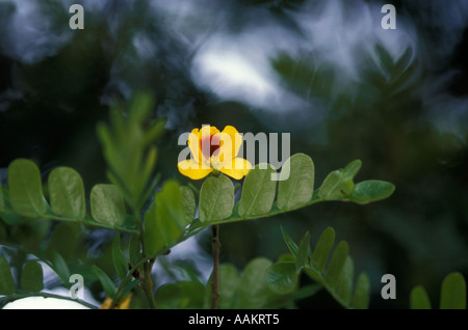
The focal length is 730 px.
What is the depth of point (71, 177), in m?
0.211
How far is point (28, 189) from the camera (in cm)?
20.7
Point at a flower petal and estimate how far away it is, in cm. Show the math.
Position in the image: (227, 144)
Endpoints: (219, 162), (234, 128)
Span in the image = √((234 − 219)² + (162 − 128)²) = 37 px
Actual span ≈ 1.2 cm
Distance from the camera = focal length × actual span ÷ span in the image = 730 × 1.2 ÷ 37 = 23.7 cm
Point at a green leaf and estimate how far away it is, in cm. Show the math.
Position in the image: (164, 219)
Endpoints: (154, 254), (175, 182)
Span in the image = √((175 − 154)² + (254 − 182)²) = 75 px
Actual span ≈ 2.0 cm
Distance from the camera = focal length × actual span ÷ span in the image = 730 × 2.0 ÷ 75 = 19.5 cm
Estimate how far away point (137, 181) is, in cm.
17.8
